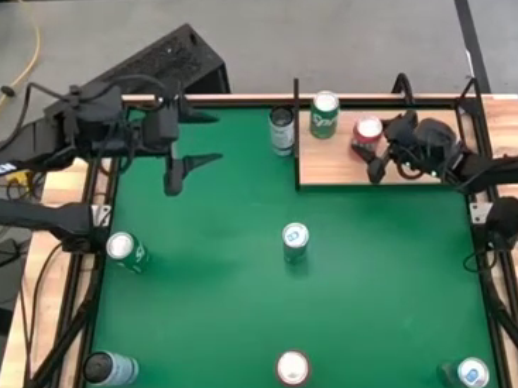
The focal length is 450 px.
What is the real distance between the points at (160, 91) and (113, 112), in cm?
12.7
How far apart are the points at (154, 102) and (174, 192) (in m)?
0.14
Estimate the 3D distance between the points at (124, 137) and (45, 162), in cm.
11.3
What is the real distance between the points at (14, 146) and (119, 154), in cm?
14.3
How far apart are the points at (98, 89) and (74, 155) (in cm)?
10.5
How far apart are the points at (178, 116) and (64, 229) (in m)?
0.35
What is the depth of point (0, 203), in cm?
79.5
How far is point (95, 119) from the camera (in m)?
0.60
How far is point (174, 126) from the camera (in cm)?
65.2
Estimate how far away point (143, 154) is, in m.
0.70
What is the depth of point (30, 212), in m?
0.83
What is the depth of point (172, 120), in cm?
65.3
